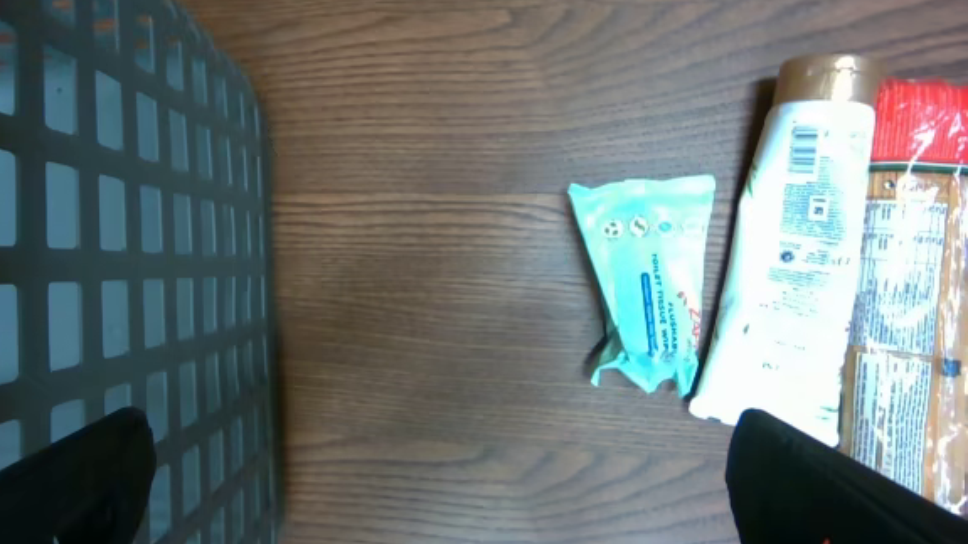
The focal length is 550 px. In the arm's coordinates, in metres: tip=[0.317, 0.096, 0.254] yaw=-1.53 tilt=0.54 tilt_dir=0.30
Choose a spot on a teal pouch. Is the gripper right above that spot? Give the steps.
Teal pouch: at (640, 218)
Spot straight below the gripper: (489, 323)
Gap right in the picture ≈ 0.088 m
Gap up in the picture ≈ 0.064 m
Picture right, in the arm's axes = (cos(yaw), sin(yaw)) = (cos(-1.53), sin(-1.53)) = (0.041, -0.999)
Picture up, in the arm's axes = (-sin(yaw), cos(yaw)) = (0.999, 0.041)
Move = gap right × picture right + gap up × picture up = 0.088 × (0.041, -0.999) + 0.064 × (0.999, 0.041) = (0.068, -0.085) m
New position = tip + move = (0.317, 0.096) + (0.068, -0.085) = (0.385, 0.011) m
Distance to move = √(0.068² + (-0.085)²) = 0.109 m
Lined up (within 0.02 m)? 0.109 ≥ 0.02, so no
